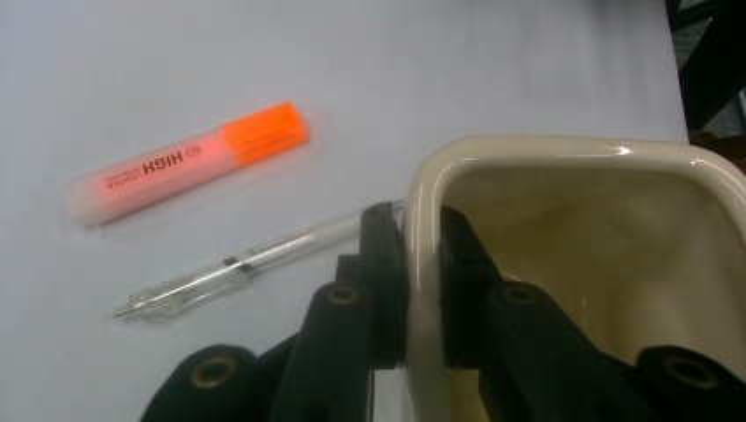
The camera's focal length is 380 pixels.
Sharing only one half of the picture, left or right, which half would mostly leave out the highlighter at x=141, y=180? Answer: right
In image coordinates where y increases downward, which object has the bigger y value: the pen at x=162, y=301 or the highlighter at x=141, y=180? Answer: the pen
